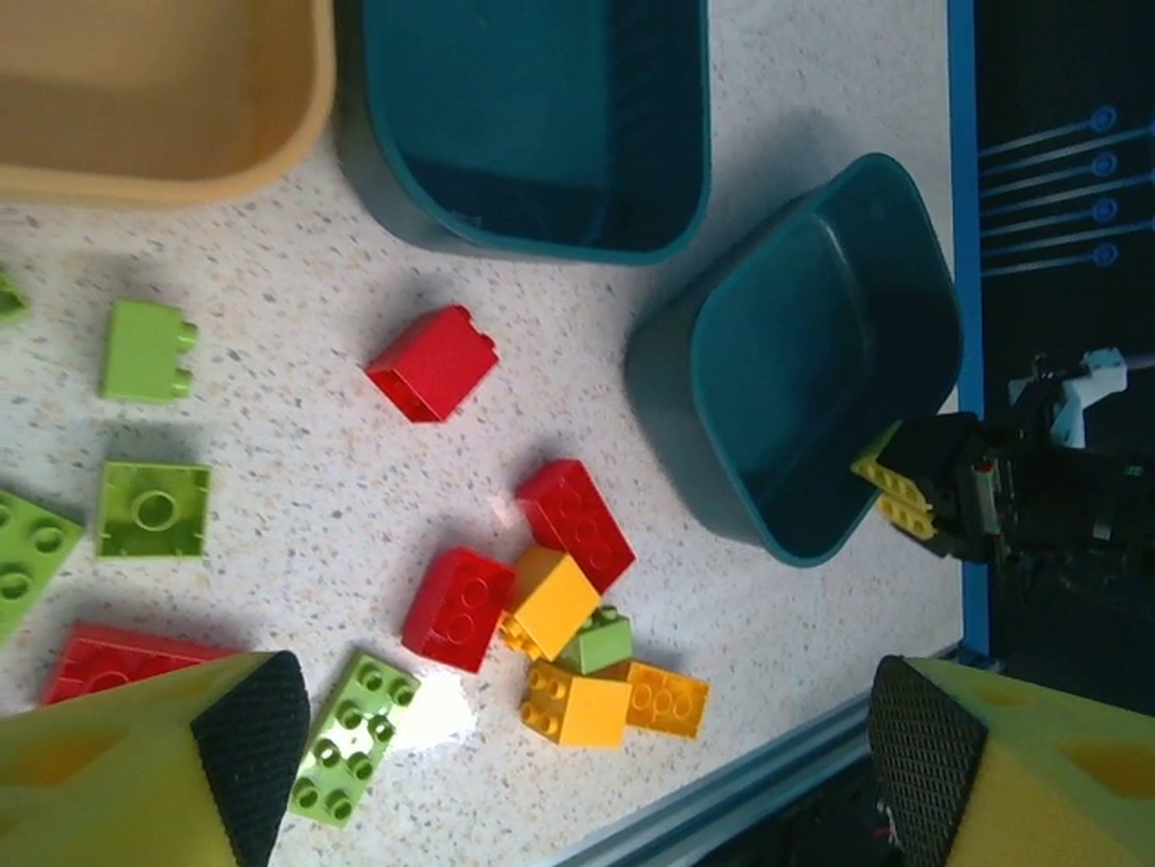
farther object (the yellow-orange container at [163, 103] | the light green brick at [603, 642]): The light green brick.
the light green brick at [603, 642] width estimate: 1.3 inches.
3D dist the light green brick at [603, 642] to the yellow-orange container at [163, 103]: 11.1 inches.
